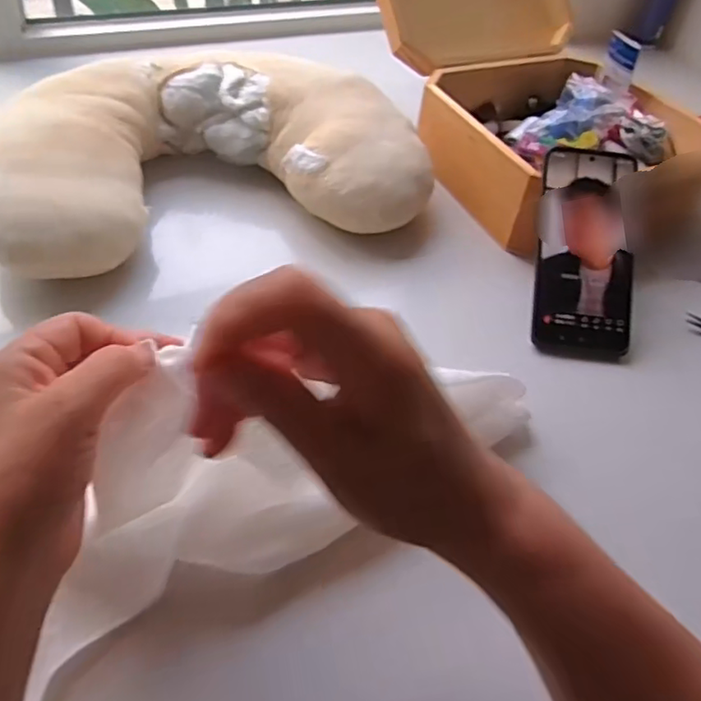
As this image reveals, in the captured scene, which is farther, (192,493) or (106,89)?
(106,89)

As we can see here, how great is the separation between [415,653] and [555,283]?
0.277 meters

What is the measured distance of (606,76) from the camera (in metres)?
0.653

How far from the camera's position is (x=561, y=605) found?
0.806ft

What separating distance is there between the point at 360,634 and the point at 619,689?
166 millimetres

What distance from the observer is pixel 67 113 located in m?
0.486

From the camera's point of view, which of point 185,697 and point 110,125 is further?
point 110,125

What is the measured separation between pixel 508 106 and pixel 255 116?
0.308 metres

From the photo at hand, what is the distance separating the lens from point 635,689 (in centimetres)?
25.2

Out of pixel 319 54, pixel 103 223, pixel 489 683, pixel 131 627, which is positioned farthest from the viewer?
pixel 319 54

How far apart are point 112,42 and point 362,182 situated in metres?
0.534

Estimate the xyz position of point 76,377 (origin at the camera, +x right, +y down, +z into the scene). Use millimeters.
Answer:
(-113, 10, 243)

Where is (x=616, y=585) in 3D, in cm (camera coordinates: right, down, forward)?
(10.3, 8.9, 24.8)

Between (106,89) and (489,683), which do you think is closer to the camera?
(489,683)

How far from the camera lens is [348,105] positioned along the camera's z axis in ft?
1.864

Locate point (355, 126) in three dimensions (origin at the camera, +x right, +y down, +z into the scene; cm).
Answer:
(0.4, -20.8, 52.9)

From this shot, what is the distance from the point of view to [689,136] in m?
0.618

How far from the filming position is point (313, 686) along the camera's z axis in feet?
1.227

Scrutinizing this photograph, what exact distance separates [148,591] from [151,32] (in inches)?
30.56

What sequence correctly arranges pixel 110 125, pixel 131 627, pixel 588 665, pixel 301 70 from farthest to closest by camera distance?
pixel 301 70
pixel 110 125
pixel 131 627
pixel 588 665

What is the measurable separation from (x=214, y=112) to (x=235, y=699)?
489mm

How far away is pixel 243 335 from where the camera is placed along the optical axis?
182mm

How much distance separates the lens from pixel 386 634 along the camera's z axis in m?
0.381
